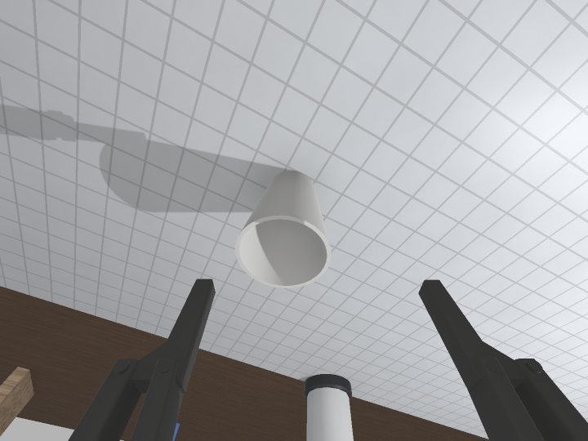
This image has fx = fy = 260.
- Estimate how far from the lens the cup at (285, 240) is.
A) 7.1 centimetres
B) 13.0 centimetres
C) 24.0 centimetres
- C
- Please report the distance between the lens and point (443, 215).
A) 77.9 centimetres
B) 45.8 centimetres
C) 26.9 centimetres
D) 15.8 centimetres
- C
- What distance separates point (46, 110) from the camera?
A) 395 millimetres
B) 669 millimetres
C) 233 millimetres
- C
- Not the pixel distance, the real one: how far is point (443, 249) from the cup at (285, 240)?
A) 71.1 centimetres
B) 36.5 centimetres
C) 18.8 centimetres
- C
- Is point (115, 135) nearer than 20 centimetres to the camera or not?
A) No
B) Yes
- A
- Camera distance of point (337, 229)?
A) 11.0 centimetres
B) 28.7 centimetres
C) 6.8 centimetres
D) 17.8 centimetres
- B
